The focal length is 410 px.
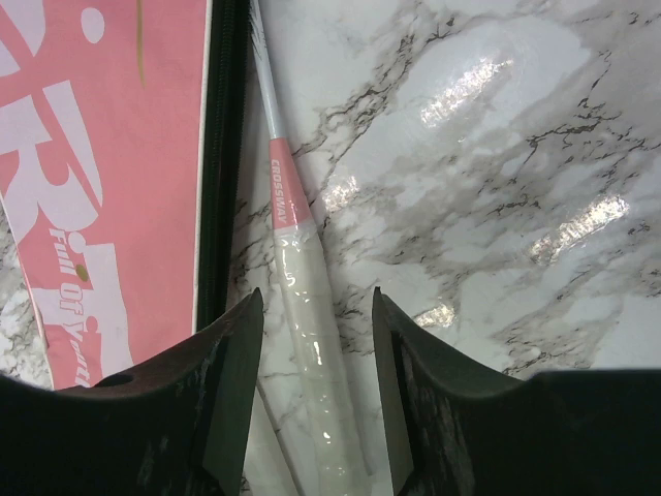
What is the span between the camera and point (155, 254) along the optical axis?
22.3cm

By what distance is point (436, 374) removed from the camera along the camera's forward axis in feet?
0.253

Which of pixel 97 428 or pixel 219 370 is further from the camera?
pixel 219 370

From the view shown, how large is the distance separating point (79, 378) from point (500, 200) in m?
0.293

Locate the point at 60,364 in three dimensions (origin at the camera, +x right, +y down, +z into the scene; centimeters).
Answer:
(-19.4, 8.1, 28.5)

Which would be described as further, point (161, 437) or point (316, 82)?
point (316, 82)

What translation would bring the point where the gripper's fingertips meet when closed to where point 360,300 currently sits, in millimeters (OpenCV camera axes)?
(21, 8, 76)

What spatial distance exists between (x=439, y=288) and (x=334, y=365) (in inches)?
2.74

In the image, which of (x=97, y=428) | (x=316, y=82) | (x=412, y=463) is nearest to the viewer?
(x=97, y=428)

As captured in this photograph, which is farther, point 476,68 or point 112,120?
point 112,120

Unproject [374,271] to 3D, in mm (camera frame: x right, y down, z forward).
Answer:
(22, 11, 219)

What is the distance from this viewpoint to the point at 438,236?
0.673 feet

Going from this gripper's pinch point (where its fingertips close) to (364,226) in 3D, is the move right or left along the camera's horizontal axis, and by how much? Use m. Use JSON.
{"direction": "right", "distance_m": 0.022}

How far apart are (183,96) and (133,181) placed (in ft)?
0.185

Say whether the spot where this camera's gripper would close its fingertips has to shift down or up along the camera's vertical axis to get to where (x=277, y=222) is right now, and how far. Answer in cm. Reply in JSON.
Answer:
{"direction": "up", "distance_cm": 3.4}

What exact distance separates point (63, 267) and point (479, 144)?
25.5 centimetres

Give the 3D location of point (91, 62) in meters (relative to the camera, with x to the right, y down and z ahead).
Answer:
(-0.124, -0.096, 0.206)

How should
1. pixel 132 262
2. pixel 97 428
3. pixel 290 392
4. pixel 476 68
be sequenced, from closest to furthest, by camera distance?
pixel 97 428 → pixel 476 68 → pixel 132 262 → pixel 290 392

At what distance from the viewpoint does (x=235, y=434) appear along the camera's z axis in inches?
4.22

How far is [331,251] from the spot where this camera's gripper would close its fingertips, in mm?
78

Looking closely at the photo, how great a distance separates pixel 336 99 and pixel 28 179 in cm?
19.4

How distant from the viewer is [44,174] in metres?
0.238

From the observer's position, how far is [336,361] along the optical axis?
220 mm

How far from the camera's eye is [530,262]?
0.638 feet

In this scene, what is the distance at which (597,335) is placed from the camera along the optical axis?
0.631 ft

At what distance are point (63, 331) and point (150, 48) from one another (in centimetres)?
19.5

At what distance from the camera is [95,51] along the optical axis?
7.98 inches
